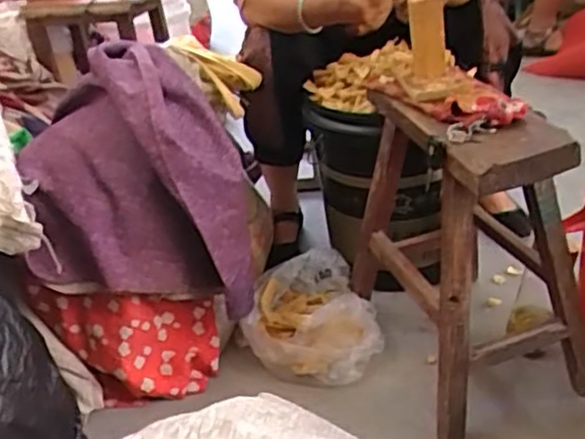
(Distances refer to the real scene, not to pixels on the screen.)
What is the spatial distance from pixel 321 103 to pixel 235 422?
0.709 metres

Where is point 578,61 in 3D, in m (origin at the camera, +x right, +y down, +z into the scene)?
(0.965, -0.533, 2.374)

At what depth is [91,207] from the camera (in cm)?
110.9

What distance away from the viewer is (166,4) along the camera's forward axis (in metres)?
2.367

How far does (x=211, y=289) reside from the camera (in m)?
1.125

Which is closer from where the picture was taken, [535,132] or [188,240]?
[535,132]

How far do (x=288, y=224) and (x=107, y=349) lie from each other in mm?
496

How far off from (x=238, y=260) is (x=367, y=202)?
25.7 cm

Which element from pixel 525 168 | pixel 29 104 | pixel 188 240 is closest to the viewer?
pixel 525 168

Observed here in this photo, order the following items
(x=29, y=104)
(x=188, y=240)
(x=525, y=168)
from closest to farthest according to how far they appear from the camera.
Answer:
(x=525, y=168) → (x=188, y=240) → (x=29, y=104)

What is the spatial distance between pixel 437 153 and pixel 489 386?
0.401 m

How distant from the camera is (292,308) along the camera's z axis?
1299 millimetres

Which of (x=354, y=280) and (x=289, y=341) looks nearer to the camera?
(x=289, y=341)

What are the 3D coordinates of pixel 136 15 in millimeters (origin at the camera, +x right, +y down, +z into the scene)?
(-432, -564, 1971)

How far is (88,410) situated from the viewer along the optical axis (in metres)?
1.163

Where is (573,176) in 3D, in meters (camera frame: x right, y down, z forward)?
(0.761, -0.116, 1.908)

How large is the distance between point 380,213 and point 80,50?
134.2cm

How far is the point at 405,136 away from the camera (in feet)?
3.416

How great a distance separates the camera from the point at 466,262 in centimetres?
95.1

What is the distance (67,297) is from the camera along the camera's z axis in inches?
45.13

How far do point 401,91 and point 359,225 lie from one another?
30.6cm

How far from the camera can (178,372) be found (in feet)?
3.884

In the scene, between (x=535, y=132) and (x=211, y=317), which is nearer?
(x=535, y=132)
